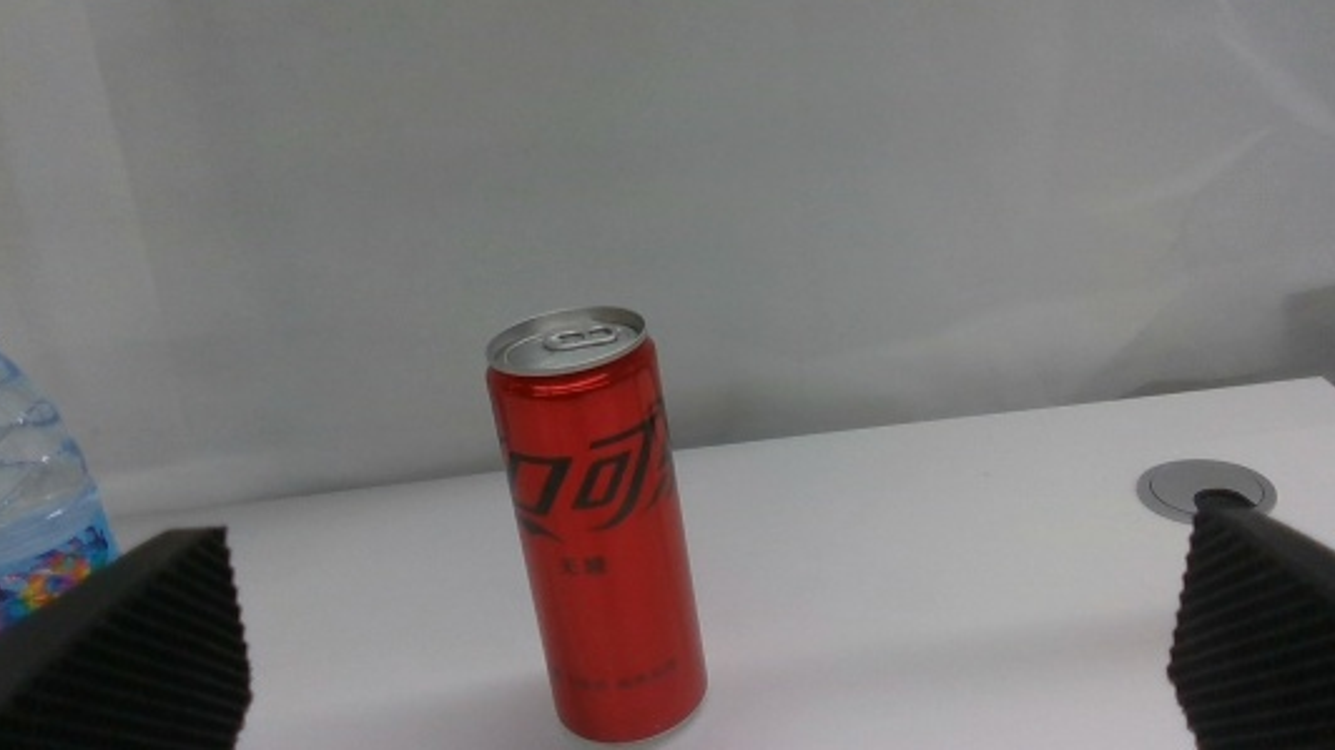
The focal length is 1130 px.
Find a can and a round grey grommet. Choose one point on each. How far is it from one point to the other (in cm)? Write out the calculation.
Can: at (598, 525), depth ≈ 36.0 cm
Round grey grommet: at (1195, 490), depth ≈ 50.0 cm
Difference across the image ≈ 25.5 cm
Depth difference = 50.0 − 36.0 = 14.0 cm
Total distance = √(difference across the image² + depth difference²) = √(25.5² + 14.0²) = 29.1 cm
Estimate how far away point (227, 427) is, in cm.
61.8
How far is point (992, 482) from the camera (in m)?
0.533
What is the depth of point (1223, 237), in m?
0.617
